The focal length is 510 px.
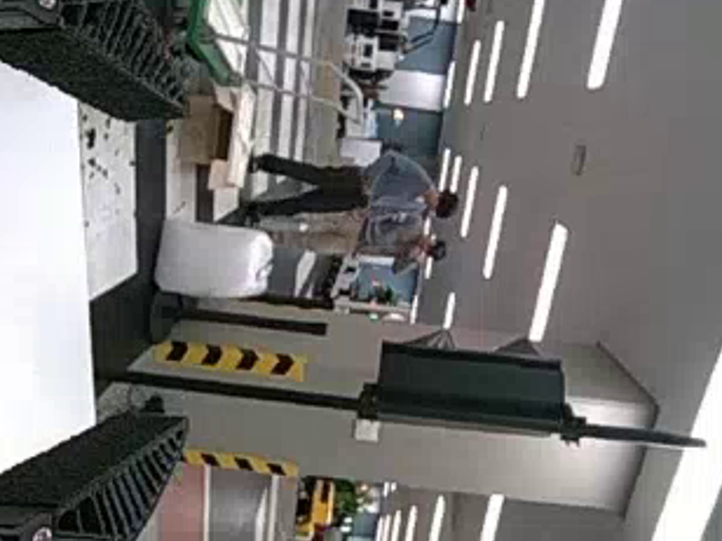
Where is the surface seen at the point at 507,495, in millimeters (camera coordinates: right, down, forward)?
(829, 1273, 2837)

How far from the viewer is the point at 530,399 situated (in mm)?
1933

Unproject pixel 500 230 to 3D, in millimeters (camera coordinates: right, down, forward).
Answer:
(1858, -530, 6697)

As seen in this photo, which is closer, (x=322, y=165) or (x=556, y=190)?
(x=556, y=190)

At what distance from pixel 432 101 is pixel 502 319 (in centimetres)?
884.6

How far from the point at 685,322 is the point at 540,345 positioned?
3.006ft

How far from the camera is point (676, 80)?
9.577ft

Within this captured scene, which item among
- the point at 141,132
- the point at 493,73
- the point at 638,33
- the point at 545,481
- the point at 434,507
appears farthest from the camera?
the point at 493,73

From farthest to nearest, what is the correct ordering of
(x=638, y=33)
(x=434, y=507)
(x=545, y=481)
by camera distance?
(x=434, y=507) > (x=638, y=33) > (x=545, y=481)

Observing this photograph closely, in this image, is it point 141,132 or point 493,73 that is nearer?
point 141,132

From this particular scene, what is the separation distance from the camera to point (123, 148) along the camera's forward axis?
2153mm

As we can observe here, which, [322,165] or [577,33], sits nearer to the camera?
[577,33]

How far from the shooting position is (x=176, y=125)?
2.646 m

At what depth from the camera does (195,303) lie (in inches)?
115.70

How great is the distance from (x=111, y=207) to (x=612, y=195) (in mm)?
3197

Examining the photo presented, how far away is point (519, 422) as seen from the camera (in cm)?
187.0

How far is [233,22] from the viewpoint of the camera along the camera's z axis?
261.3cm

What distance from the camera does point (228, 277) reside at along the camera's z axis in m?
2.582

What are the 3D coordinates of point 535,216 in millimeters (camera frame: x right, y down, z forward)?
(1835, -566, 5263)

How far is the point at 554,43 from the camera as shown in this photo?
539.6 centimetres

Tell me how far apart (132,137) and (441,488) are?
93.93 inches

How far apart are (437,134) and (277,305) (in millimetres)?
11265

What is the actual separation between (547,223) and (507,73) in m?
3.576
